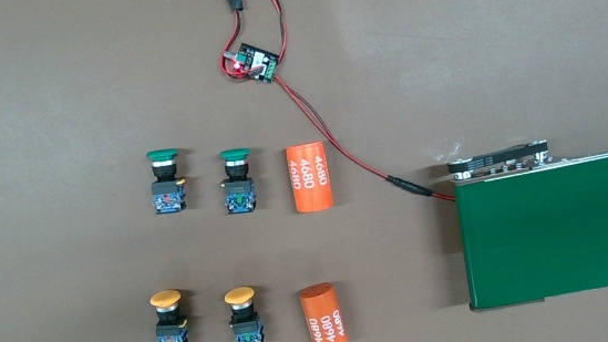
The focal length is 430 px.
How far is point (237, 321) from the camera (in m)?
0.558
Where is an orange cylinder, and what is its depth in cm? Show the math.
Location: (320, 302)
Endpoints: (307, 323), (342, 313)
Apparent size = √((342 - 307)² + (323 - 313)²) = 36 px
True size ≈ 4.5 cm
Depth = focal length × true size / apparent size = 430 × 4.5 / 36 = 53.8 cm
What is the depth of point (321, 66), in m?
0.527
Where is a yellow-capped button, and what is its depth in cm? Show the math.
Location: (238, 297)
Endpoints: (225, 296), (253, 296)
Apparent size = 253 - 225 = 28 px
True size ≈ 3.7 cm
Depth = focal length × true size / apparent size = 430 × 3.7 / 28 = 56.8 cm
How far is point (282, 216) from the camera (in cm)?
56.2
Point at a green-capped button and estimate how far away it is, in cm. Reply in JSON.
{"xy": [234, 155], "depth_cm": 51.6}
